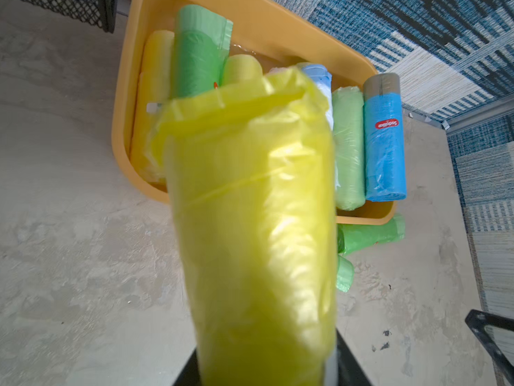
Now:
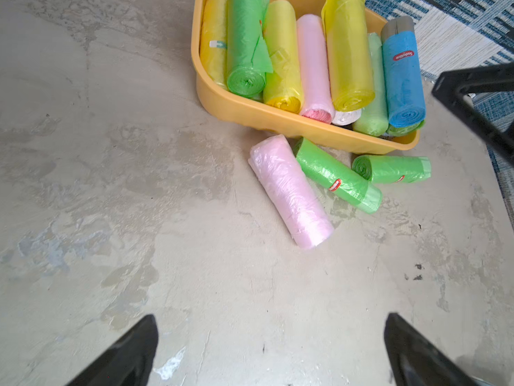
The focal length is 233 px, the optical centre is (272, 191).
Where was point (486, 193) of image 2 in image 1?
[453, 235]
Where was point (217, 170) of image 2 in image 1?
[158, 265]
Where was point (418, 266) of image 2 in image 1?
[386, 333]
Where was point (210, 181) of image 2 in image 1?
[148, 282]
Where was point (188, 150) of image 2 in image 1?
[119, 244]
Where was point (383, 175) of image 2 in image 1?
[356, 246]
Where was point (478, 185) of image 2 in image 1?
[446, 228]
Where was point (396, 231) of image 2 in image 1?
[366, 298]
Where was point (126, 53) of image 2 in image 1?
[27, 112]
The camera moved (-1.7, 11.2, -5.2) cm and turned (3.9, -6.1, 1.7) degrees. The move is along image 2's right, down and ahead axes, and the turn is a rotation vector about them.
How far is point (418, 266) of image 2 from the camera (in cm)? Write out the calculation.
In image 1: (386, 333)
Lens distortion: small, but non-square pixels can throw off triangulation
Depth by eye ~ 38.5 cm
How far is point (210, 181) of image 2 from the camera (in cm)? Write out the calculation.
In image 1: (148, 282)
Lens distortion: small, but non-square pixels can throw off triangulation
Depth by eye ~ 28.1 cm
